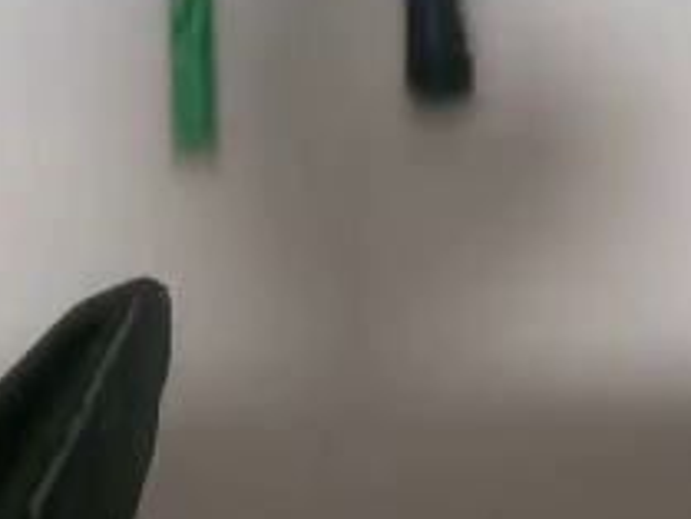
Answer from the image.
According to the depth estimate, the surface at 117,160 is 325 mm from the camera.
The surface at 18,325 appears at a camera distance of 324 mm.
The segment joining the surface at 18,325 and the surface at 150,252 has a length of 44 mm.
